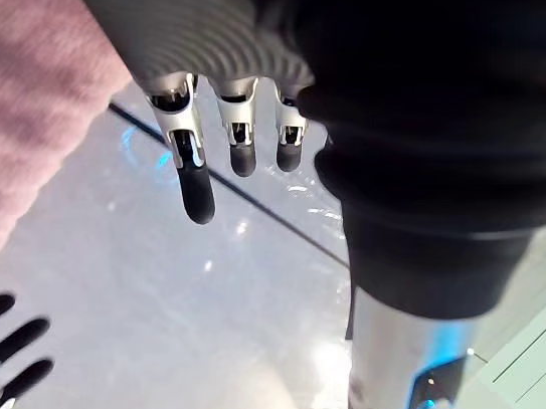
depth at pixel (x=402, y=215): 5.7 centimetres
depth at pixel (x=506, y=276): 6.3 centimetres
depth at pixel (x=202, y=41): 7.1 centimetres
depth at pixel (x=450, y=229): 5.5 centimetres
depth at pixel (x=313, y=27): 5.6 centimetres
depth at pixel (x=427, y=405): 7.8 centimetres
